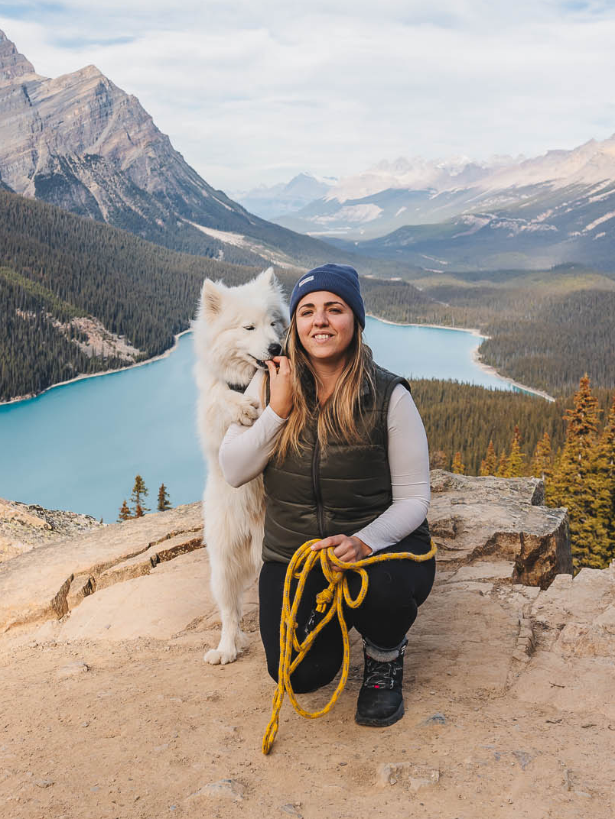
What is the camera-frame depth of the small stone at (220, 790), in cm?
370.5
